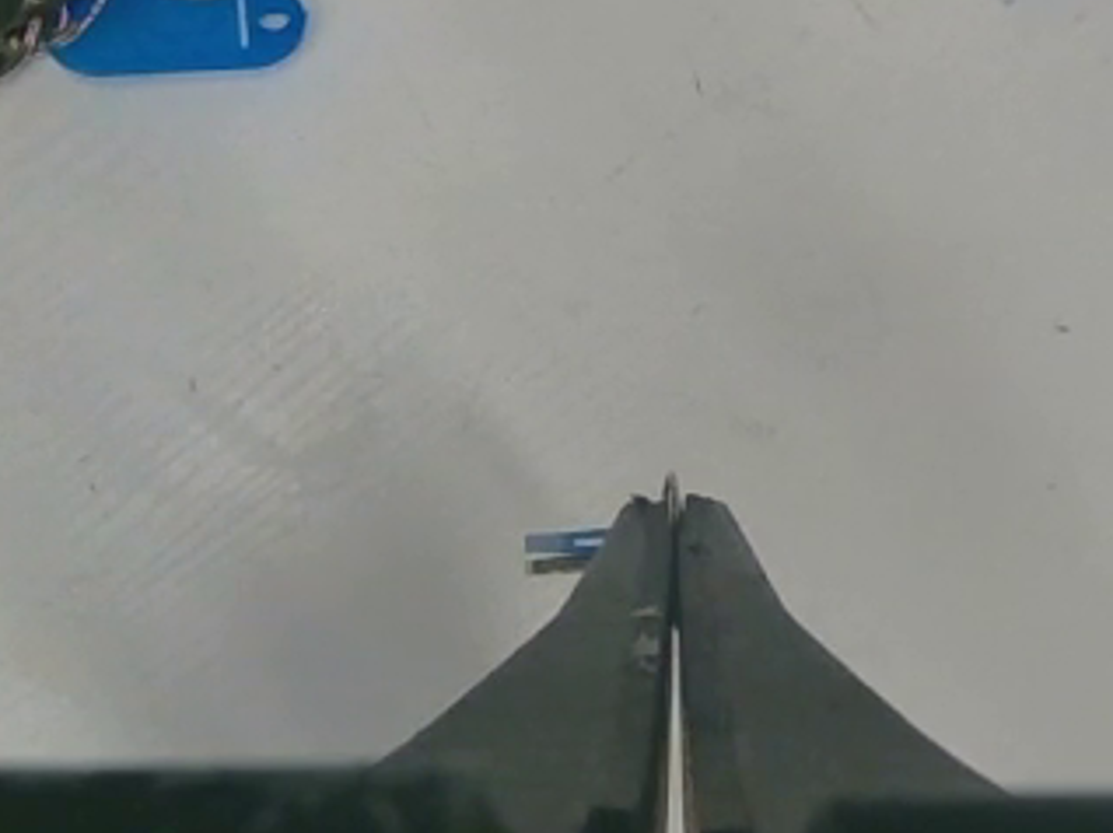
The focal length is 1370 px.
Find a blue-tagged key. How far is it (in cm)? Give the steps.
Location: (148, 33)
Endpoints: (84, 32), (308, 21)
Size in pixels = sqrt((308 - 84)^2 + (32 - 21)^2) = 224 px
Real size ≈ 4.2 cm
Distance from the camera = focal length * real size / size in pixels = 1370 * 4.2 / 224 = 25.7 cm
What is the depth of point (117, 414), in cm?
25.5
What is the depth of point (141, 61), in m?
0.262
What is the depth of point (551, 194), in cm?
28.1
